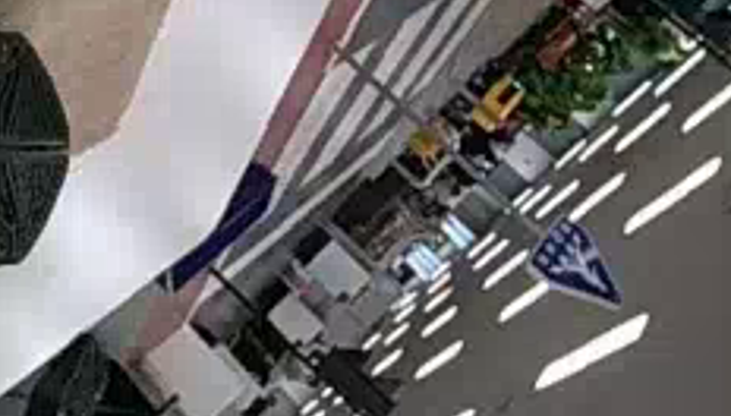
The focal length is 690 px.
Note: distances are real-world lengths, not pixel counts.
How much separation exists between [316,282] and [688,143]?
4.596m

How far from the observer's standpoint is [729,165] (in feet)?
20.321

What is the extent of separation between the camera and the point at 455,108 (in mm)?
9426

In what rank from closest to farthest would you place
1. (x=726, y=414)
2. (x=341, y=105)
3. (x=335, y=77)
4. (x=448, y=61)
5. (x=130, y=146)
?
(x=130, y=146) < (x=726, y=414) < (x=335, y=77) < (x=341, y=105) < (x=448, y=61)

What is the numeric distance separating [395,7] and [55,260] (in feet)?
12.387

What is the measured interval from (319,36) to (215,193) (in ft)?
9.024

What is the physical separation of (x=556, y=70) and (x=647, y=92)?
1.469m

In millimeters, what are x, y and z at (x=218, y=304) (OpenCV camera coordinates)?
(-1520, 980, 7009)

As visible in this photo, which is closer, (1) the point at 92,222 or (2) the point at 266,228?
(1) the point at 92,222

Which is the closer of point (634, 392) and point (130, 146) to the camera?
point (130, 146)

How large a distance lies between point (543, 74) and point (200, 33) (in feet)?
32.662

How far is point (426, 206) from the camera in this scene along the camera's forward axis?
9.703m

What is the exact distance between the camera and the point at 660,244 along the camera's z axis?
6.113 metres

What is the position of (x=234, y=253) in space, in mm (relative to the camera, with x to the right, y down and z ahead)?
(-1159, 395, 5969)

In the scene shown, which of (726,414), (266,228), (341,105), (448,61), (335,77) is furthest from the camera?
(448,61)

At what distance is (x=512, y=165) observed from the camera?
10365 millimetres

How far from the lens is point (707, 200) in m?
5.996

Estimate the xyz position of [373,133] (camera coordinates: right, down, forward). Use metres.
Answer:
(0.062, -0.752, 6.870)

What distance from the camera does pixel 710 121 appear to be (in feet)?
24.962

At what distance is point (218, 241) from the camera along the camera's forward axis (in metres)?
2.462

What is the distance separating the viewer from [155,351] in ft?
19.946

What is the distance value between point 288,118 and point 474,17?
2917 mm

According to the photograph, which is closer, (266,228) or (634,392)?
(634,392)
